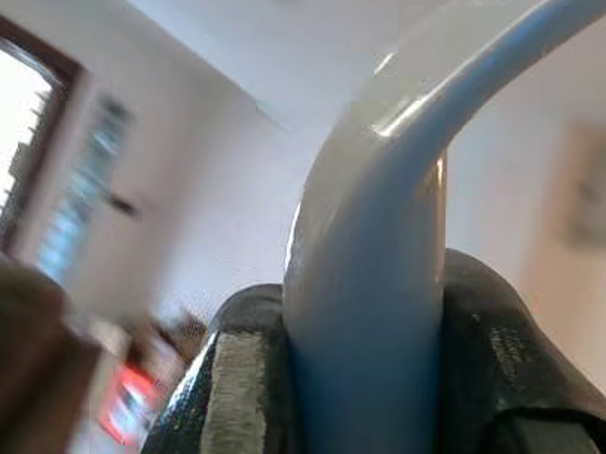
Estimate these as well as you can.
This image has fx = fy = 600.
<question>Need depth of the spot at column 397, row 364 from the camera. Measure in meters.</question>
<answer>About 0.073 m from the camera.</answer>
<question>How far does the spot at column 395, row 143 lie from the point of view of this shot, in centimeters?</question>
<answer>The camera is 6.7 cm from the spot at column 395, row 143.</answer>
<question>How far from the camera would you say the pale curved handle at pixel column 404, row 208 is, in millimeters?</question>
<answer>68 mm, roughly.</answer>
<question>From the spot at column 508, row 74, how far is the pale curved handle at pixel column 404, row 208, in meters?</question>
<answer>They're about 0.019 m apart.</answer>
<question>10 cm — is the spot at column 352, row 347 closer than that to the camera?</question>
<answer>Yes</answer>
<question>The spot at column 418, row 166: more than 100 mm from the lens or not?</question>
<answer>No</answer>
